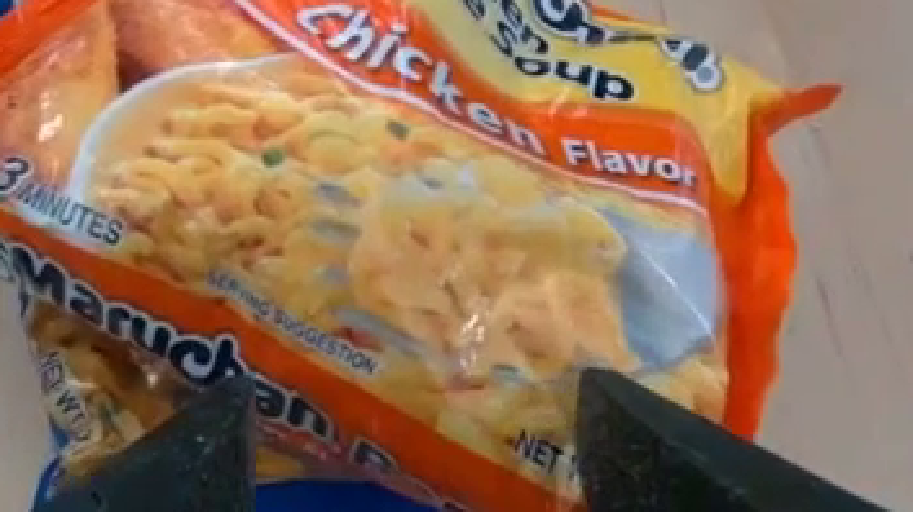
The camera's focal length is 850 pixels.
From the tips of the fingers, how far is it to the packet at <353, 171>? around 3.3 cm
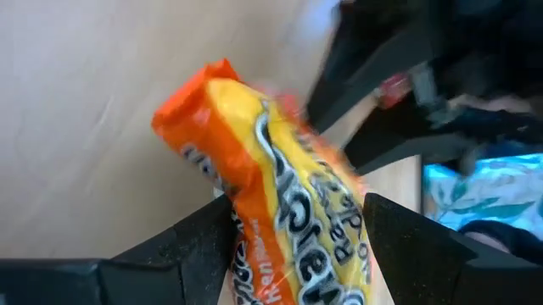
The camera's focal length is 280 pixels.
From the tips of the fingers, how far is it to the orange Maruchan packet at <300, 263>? around 2.7 cm
